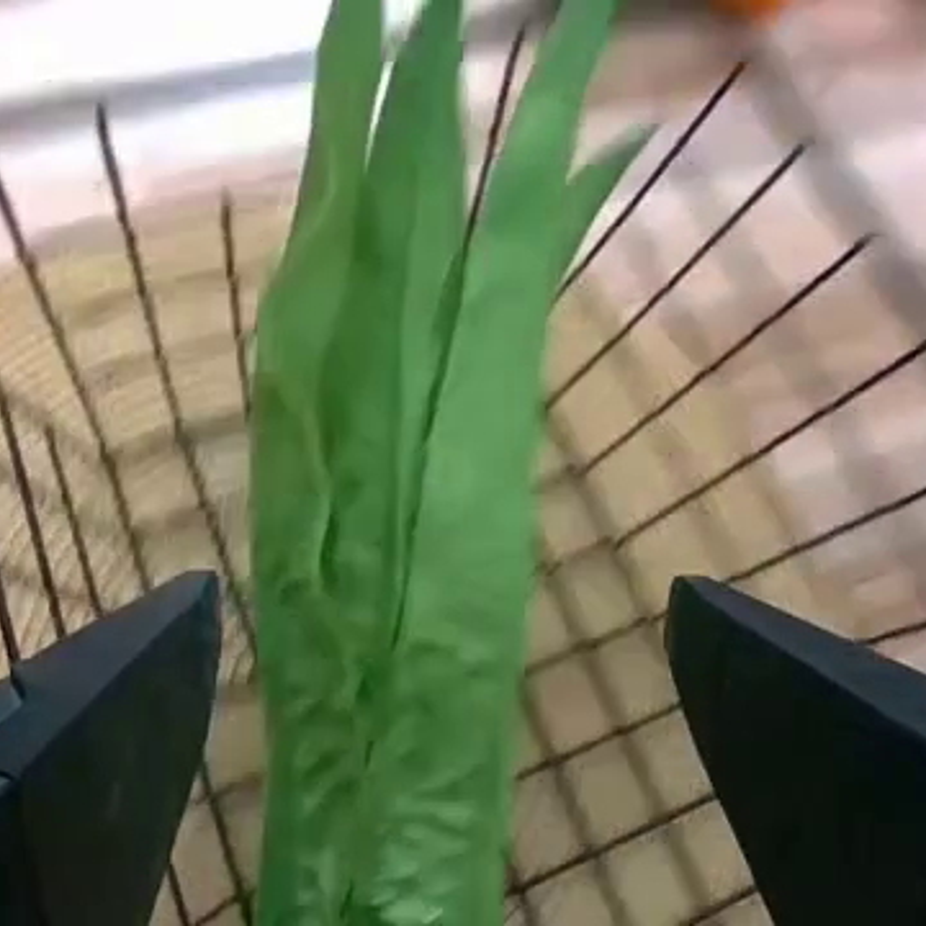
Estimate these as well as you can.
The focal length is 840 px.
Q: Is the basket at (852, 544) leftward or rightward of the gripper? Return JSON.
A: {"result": "right"}
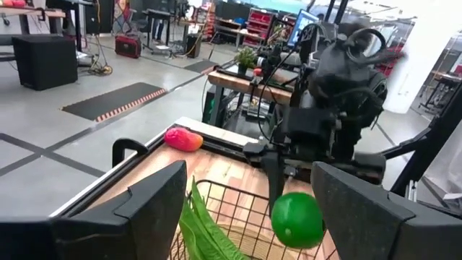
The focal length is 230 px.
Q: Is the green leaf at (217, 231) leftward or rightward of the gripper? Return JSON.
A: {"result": "left"}
